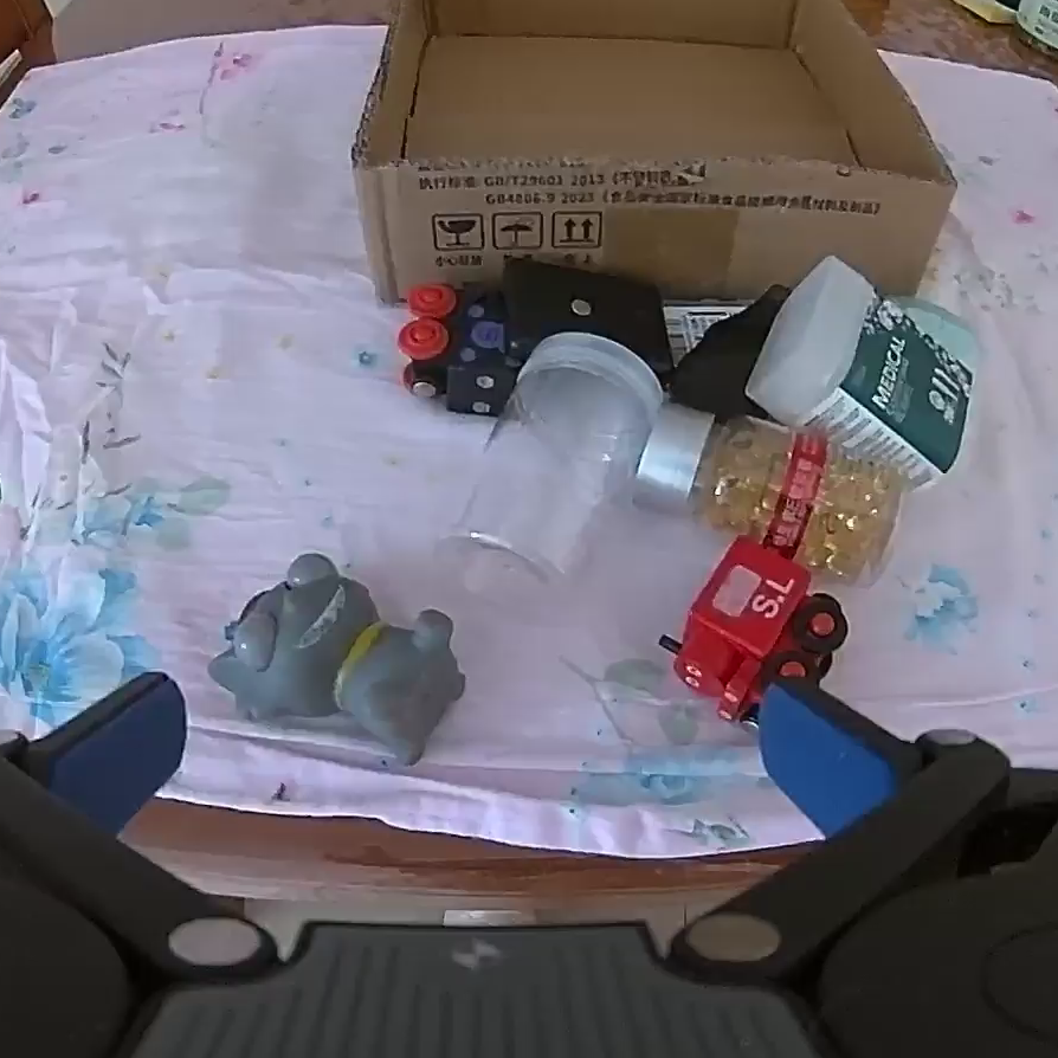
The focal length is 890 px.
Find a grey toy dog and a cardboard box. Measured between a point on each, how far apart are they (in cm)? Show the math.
Grey toy dog: pixel (309, 647), depth ≈ 25.3 cm
Cardboard box: pixel (691, 123), depth ≈ 44.2 cm
Gap across the image ≈ 29.2 cm
Depth gap = 44.2 - 25.3 = 18.9 cm
Distance = √(gap across the image² + depth gap²) = √(29.2² + 18.9²) = 34.8 cm
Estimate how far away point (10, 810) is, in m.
0.073
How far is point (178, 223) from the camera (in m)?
0.420
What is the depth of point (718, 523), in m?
0.293
